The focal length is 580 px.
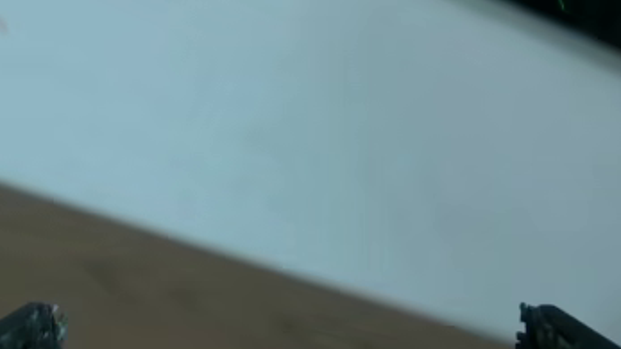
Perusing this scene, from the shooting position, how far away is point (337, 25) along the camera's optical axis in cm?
60.1

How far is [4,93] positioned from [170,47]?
0.18 m

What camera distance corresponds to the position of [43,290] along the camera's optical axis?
48.9 centimetres

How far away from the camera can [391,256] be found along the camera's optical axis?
723 millimetres

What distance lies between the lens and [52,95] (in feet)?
1.91

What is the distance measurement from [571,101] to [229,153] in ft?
1.30

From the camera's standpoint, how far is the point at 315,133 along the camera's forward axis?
643 mm

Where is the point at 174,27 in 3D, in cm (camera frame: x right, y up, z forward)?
(-13.8, 14.9, 57.6)

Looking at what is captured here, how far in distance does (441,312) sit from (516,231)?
0.14 m

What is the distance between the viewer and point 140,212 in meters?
0.65

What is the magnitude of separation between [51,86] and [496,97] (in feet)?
1.58

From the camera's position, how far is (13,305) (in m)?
0.46

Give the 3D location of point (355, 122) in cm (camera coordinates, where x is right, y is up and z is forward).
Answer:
(4.9, 5.8, 64.6)

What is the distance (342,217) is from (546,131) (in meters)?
0.26

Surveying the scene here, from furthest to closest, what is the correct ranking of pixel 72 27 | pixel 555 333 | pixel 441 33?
pixel 441 33, pixel 72 27, pixel 555 333

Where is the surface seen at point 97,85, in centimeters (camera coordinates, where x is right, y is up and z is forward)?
(-21.9, 9.2, 58.6)

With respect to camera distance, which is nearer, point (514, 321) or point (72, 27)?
point (72, 27)

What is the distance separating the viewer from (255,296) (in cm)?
62.1

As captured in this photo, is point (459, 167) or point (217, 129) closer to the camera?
point (217, 129)

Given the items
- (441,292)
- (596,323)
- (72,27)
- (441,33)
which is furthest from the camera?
(596,323)

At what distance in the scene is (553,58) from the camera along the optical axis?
65.4 cm

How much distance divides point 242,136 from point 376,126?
5.89 inches

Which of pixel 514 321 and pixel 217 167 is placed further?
pixel 514 321
